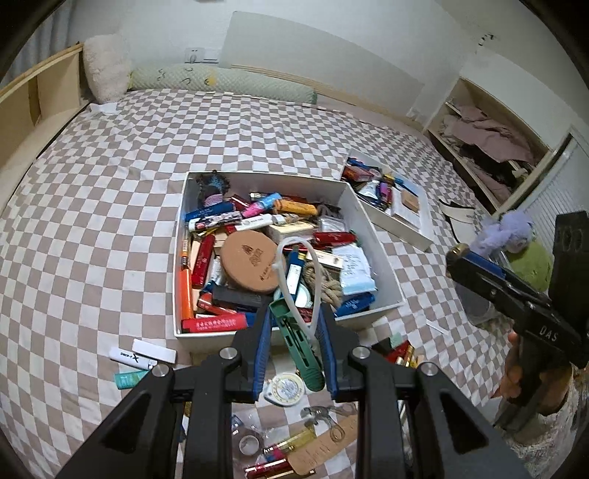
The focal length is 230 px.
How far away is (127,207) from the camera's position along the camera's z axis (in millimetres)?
371

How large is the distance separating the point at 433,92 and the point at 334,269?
156.1cm

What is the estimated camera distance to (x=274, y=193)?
15.22 inches

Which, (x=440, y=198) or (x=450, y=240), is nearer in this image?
(x=450, y=240)

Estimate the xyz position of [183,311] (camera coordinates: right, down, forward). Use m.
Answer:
(-0.132, 0.072, 0.246)

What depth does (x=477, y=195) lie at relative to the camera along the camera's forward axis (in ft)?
3.212

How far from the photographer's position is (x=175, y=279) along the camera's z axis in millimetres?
232

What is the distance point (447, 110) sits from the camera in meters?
1.081

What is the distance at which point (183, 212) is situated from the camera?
301 mm

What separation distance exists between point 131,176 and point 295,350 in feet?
1.732

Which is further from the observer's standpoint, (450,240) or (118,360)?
(450,240)

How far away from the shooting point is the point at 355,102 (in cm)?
108.5

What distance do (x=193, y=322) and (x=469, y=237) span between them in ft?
2.997

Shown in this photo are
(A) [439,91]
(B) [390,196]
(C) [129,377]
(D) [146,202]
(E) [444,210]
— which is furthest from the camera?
(A) [439,91]

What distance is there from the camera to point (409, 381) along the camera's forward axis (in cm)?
6.3

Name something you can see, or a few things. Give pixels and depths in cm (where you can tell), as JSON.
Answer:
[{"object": "white cord", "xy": [297, 315]}, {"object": "white box", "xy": [372, 236], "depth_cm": 37.0}, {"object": "white lighter", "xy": [155, 350], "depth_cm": 24.6}]

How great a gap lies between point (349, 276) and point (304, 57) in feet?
3.655

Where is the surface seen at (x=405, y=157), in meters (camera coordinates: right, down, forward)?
(0.534, -0.448, 0.905)
